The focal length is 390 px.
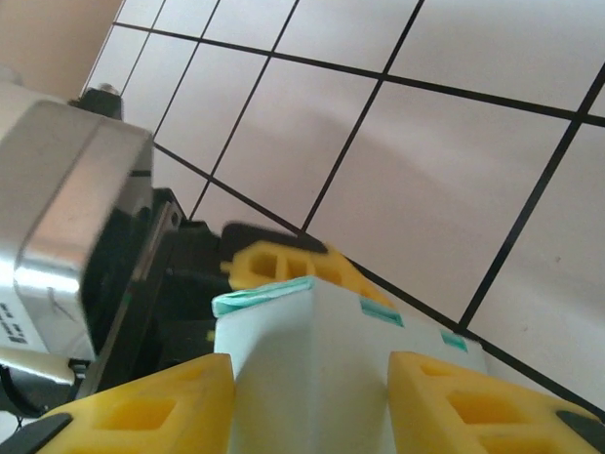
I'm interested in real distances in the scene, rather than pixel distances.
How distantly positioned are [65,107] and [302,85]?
0.633 feet

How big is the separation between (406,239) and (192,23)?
11.68 inches

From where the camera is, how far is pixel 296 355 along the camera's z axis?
0.08 meters

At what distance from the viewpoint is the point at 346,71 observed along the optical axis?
0.23 metres

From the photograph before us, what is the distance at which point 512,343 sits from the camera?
151 mm

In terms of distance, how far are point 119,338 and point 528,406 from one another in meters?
0.11

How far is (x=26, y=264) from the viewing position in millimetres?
69

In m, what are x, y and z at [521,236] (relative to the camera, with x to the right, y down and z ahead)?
(0.091, 0.004, 0.159)

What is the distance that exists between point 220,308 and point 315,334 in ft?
0.11

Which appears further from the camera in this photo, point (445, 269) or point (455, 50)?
point (455, 50)

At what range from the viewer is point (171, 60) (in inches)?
14.29

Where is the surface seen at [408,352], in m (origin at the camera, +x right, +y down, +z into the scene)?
(0.024, 0.029, 0.087)

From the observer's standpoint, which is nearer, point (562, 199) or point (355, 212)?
point (562, 199)

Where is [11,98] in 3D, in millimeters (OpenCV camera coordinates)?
(-58, -26, 77)

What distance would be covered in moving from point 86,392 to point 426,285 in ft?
0.46

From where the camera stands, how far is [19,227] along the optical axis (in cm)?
6.8

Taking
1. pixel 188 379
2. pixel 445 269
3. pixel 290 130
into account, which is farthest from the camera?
pixel 290 130

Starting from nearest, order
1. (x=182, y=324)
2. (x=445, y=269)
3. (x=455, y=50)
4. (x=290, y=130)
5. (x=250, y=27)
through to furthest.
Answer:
(x=182, y=324) < (x=445, y=269) < (x=455, y=50) < (x=290, y=130) < (x=250, y=27)

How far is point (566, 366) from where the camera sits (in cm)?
14.0

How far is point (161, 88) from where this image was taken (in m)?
0.36

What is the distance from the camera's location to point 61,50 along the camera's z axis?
49.3 cm

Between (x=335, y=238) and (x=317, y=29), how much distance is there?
14.6 centimetres

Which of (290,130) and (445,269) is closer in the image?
(445,269)
